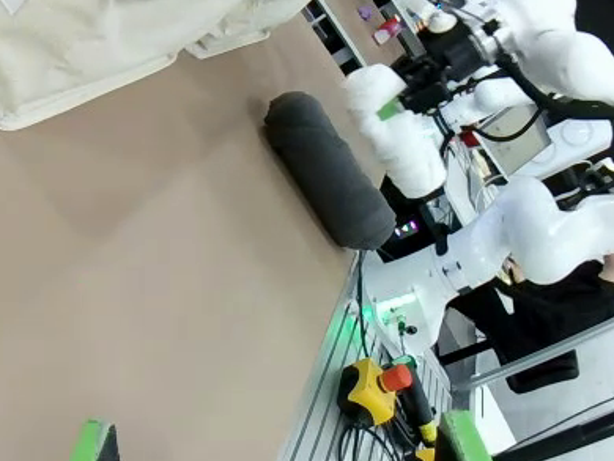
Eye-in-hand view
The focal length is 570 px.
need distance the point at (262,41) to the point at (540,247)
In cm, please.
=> 55.3 centimetres.
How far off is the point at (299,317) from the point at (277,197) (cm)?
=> 14.7 centimetres.
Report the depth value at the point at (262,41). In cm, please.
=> 82.4 centimetres.
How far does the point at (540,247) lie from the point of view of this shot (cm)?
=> 89.7 centimetres.
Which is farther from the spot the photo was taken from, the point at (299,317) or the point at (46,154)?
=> The point at (299,317).
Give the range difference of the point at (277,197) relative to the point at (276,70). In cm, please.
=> -18.7 centimetres.
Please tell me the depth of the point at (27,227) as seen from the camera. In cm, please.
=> 32.1 centimetres.
